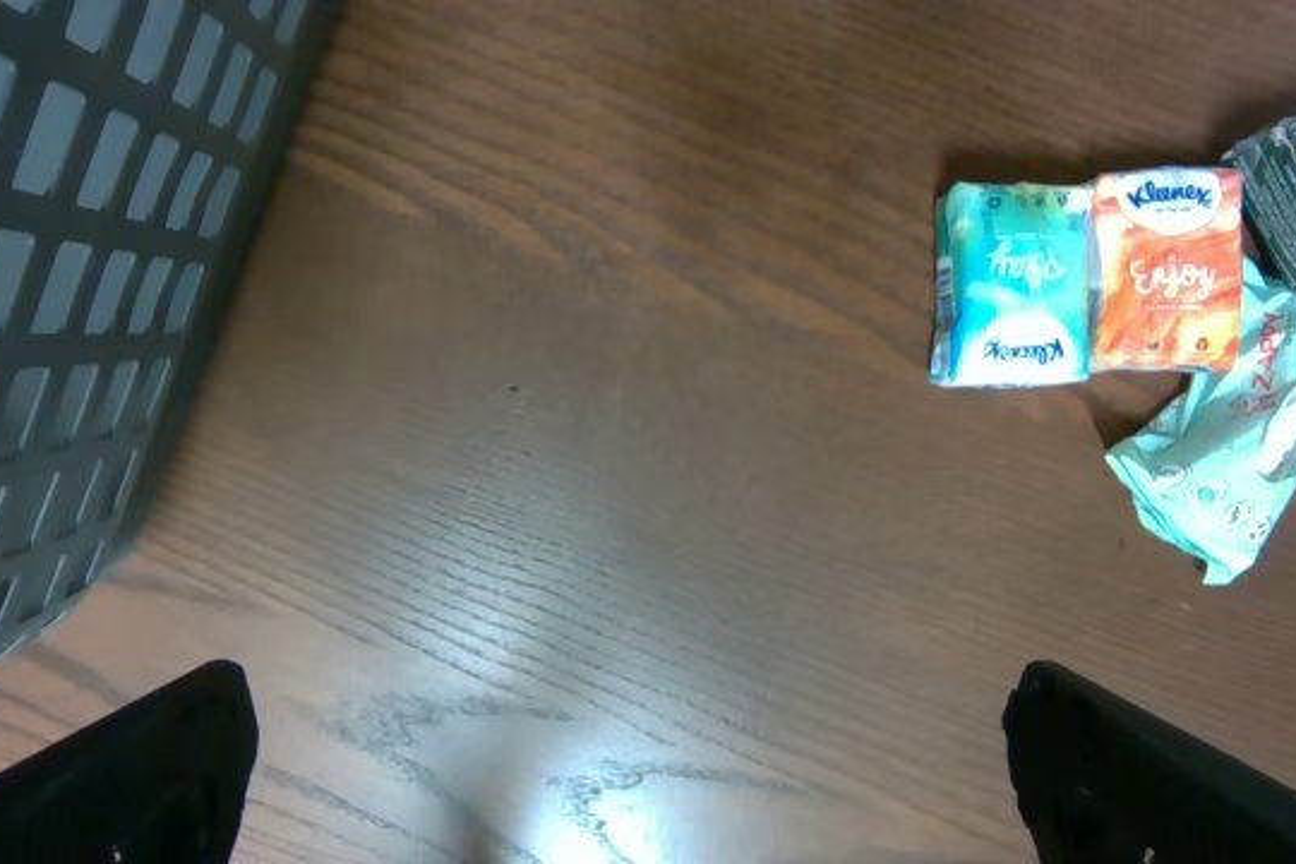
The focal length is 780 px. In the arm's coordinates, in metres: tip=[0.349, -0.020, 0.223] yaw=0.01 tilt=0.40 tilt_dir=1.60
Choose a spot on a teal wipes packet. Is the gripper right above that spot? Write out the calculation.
Teal wipes packet: at (1210, 469)
Going straight down, the gripper lands at: (626, 482)
Gap right in the picture ≈ 0.215 m
Gap up in the picture ≈ 0.011 m
Picture right, in the arm's axes = (cos(yaw), sin(yaw)) = (cos(0.01), sin(0.01)) = (1.000, 0.010)
Picture up, in the arm's axes = (-sin(yaw), cos(yaw)) = (-0.010, 1.000)
Move = gap right × picture right + gap up × picture up = 0.215 × (1.000, 0.010) + 0.011 × (-0.010, 1.000) = (0.215, 0.013) m
Goal = tip + move = (0.349, -0.020) + (0.215, 0.013) = (0.564, -0.007) m
Length of the move = √(0.215² + 0.013²) = 0.215 m
Lined up (within 0.02 m)? 0.215 ≥ 0.02, so no
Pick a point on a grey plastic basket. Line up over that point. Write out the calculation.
Grey plastic basket: at (70, 123)
Going straight down, the gripper lands at: (626, 482)
Gap right in the picture ≈ -0.132 m
Gap up in the picture ≈ 0.101 m
Picture right, in the arm's axes = (cos(yaw), sin(yaw)) = (cos(0.01), sin(0.01)) = (1.000, 0.010)
Picture up, in the arm's axes = (-sin(yaw), cos(yaw)) = (-0.010, 1.000)
Move = gap right × picture right + gap up × picture up = -0.132 × (1.000, 0.010) + 0.101 × (-0.010, 1.000) = (-0.133, 0.100) m
Goal = tip + move = (0.349, -0.020) + (-0.133, 0.100) = (0.216, 0.080) m
Length of the move = √((-0.133)² + 0.100²) = 0.166 m
Lined up before moving (within 0.02 m)? 0.166 ≥ 0.02, so no
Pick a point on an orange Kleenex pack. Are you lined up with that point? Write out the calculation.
Orange Kleenex pack: at (1162, 207)
Going straight down, the gripper lands at: (626, 482)
Gap right in the picture ≈ 0.195 m
Gap up in the picture ≈ 0.106 m
Picture right, in the arm's axes = (cos(yaw), sin(yaw)) = (cos(0.01), sin(0.01)) = (1.000, 0.010)
Picture up, in the arm's axes = (-sin(yaw), cos(yaw)) = (-0.010, 1.000)
Move = gap right × picture right + gap up × picture up = 0.195 × (1.000, 0.010) + 0.106 × (-0.010, 1.000) = (0.194, 0.108) m
Goal = tip + move = (0.349, -0.020) + (0.194, 0.108) = (0.543, 0.088) m
Length of the move = √(0.194² + 0.108²) = 0.222 m
Lined up (within 0.02 m)? 0.222 ≥ 0.02, so no
